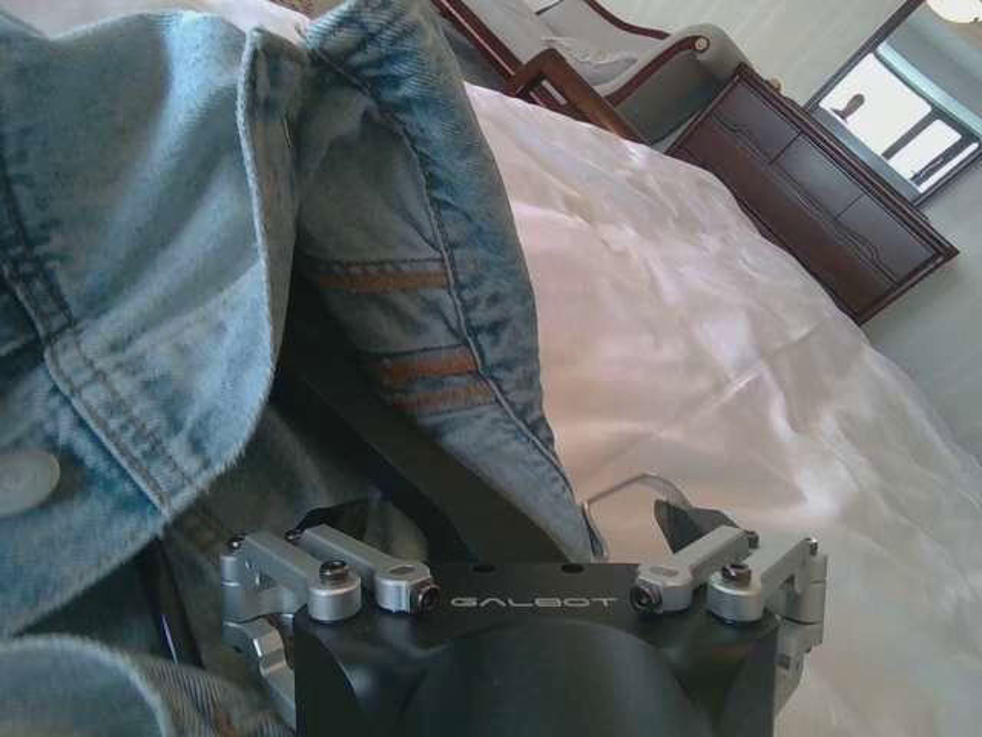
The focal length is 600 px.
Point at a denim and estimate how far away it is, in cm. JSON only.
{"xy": [186, 157], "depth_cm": 17.1}
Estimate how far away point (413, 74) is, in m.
0.176
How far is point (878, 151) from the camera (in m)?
2.615
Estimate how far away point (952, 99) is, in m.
2.448
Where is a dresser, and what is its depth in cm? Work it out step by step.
Position in the image: (813, 198)
Endpoints: (709, 106), (910, 286)
Span in the image = √((910 - 709)² + (286 - 106)²) = 270 px
Actual span ≈ 111.8 cm
Depth = focal length × actual span / span in the image = 600 × 111.8 / 270 = 248.4 cm
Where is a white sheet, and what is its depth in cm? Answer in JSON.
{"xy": [703, 367], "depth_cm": 47.9}
